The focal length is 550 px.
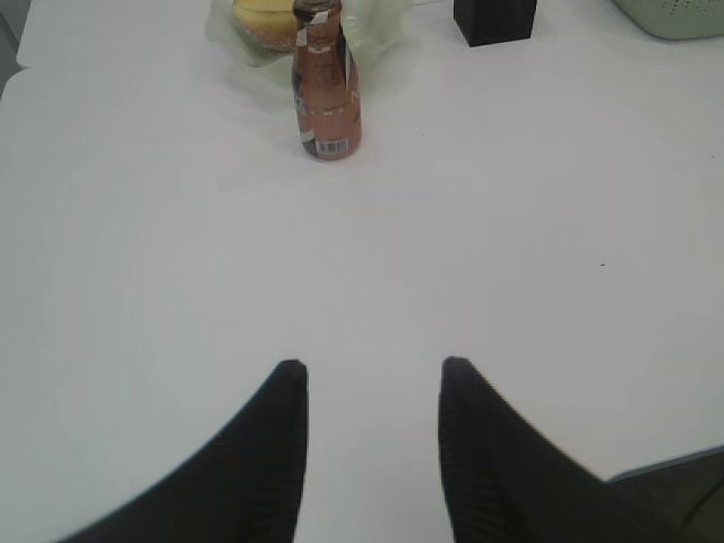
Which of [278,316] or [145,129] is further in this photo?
[145,129]

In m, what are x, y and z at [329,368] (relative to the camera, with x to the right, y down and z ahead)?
(-0.023, 0.080, 0.385)

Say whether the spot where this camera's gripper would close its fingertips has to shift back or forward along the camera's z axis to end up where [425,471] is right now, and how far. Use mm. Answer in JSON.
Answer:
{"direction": "forward", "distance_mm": 218}

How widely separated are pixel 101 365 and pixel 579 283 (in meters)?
0.352

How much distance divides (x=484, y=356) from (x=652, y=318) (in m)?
0.124

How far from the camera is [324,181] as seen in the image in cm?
50.2

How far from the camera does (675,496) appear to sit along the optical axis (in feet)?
1.065

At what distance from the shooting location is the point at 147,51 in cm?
65.3

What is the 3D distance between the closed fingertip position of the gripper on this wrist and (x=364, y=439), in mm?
247

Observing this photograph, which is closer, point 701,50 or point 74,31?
point 701,50

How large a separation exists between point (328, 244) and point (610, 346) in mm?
221

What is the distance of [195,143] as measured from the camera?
54.5 centimetres

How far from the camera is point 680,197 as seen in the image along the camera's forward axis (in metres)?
0.468

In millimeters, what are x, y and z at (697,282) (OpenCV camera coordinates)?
(248, 21, 415)

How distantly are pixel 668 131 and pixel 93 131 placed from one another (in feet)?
1.824

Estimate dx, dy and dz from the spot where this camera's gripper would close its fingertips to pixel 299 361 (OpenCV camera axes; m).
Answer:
(-0.046, 0.044, 0.268)

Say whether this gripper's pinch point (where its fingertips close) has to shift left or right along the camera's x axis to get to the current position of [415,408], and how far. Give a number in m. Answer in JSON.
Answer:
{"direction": "right", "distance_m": 0.032}

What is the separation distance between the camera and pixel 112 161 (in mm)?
535

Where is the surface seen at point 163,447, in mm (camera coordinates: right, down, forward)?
(-126, 123, 355)

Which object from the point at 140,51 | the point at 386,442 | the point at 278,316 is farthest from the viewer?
the point at 140,51

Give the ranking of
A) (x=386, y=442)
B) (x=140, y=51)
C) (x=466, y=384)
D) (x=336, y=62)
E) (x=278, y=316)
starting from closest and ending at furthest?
1. (x=466, y=384)
2. (x=386, y=442)
3. (x=278, y=316)
4. (x=336, y=62)
5. (x=140, y=51)

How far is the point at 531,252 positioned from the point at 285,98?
0.303 m

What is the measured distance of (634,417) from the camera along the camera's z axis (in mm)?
354

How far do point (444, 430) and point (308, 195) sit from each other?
39.5 cm

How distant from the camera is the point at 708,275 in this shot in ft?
1.372

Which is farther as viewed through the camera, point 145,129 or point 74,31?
point 74,31

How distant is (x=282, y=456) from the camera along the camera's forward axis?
3.64 inches
